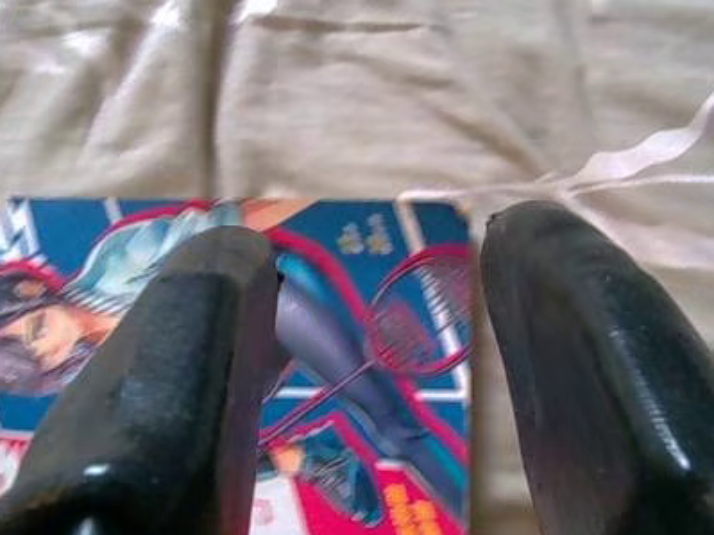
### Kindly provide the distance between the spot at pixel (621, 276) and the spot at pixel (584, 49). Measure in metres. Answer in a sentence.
Measured point to point, the spot at pixel (621, 276) and the spot at pixel (584, 49) are 0.27 m apart.

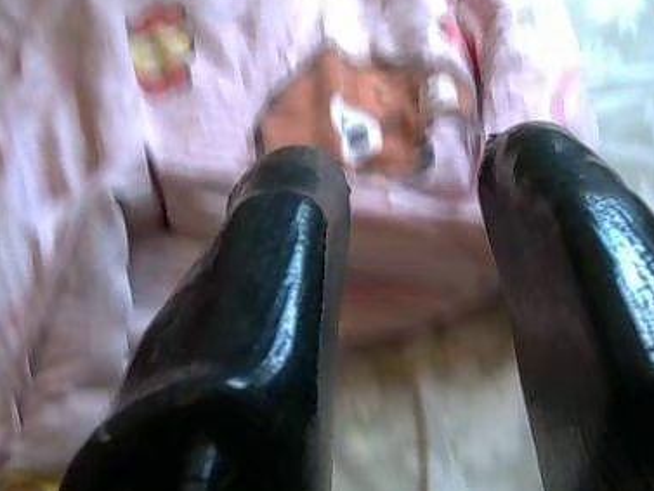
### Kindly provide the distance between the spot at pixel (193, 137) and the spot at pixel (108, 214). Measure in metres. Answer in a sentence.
Measured point to point, the spot at pixel (193, 137) and the spot at pixel (108, 214) are 0.17 m apart.

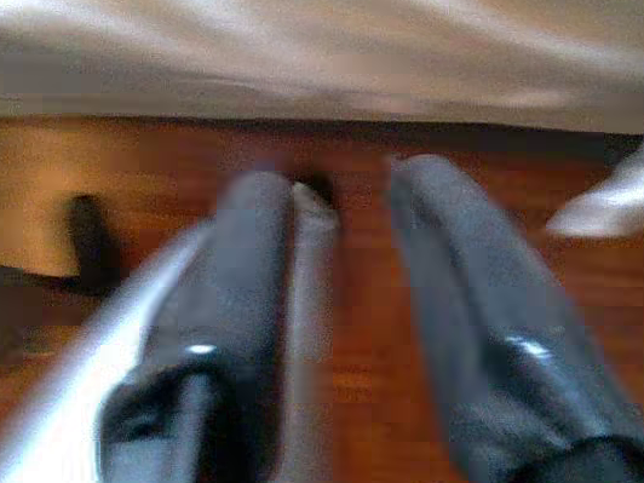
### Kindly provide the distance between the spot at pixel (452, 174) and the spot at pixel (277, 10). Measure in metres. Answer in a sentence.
Measured point to point, the spot at pixel (452, 174) and the spot at pixel (277, 10) are 0.21 m apart.

